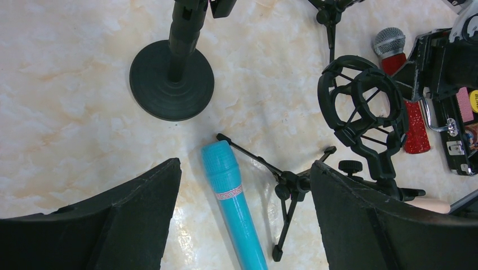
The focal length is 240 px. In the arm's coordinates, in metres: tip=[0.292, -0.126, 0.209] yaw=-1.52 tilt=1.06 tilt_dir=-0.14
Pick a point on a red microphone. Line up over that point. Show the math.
Red microphone: pixel (389, 42)
Spot straight below the gripper: (197, 170)
Gap right in the picture ≈ 0.337 m
Gap up in the picture ≈ 0.234 m
Picture right, in the arm's axes = (cos(yaw), sin(yaw)) = (cos(-1.52), sin(-1.52)) = (0.051, -0.999)
Picture up, in the arm's axes = (-sin(yaw), cos(yaw)) = (0.999, 0.051)
Move = gap right × picture right + gap up × picture up = 0.337 × (0.051, -0.999) + 0.234 × (0.999, 0.051) = (0.251, -0.325) m
Target = tip + move = (0.292, -0.126) + (0.251, -0.325) = (0.543, -0.451) m
Distance to move = √(0.251² + (-0.325)²) = 0.411 m
Lined up already (within 0.02 m)? 0.411 ≥ 0.02, so no
